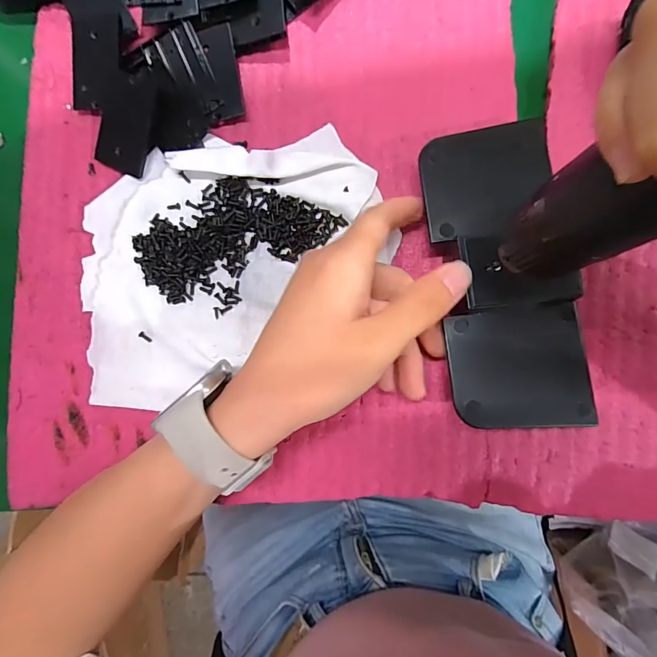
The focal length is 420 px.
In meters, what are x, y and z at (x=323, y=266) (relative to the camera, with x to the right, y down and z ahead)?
(-0.002, -0.027, 0.181)

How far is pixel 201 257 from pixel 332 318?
0.117 metres

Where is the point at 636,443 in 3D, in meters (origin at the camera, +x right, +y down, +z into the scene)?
(0.166, 0.062, 0.226)

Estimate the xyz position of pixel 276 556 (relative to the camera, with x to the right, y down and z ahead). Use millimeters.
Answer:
(-55, 242, 443)

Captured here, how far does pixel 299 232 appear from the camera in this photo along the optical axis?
24.8cm

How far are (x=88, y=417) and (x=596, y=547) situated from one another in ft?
2.643

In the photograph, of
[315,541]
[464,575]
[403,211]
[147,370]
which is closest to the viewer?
[403,211]

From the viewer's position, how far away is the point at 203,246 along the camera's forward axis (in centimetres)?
25.2

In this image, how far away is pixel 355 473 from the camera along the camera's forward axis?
0.240 meters

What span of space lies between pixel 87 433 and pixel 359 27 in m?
0.305

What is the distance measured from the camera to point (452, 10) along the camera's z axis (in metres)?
0.256

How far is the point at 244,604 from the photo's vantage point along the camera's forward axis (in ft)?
1.430

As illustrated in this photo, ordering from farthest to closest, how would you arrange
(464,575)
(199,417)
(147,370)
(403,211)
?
(464,575) > (147,370) > (403,211) > (199,417)

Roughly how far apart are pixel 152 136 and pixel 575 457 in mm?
306

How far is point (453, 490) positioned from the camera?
0.766 ft

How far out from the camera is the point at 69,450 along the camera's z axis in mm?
261

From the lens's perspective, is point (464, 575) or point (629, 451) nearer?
point (629, 451)

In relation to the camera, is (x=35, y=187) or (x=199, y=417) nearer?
(x=199, y=417)

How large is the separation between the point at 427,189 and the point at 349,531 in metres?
0.359

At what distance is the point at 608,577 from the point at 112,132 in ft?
2.852

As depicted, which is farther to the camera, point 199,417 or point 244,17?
point 244,17

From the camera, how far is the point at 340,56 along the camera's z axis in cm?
26.3

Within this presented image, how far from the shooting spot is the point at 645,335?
0.755ft
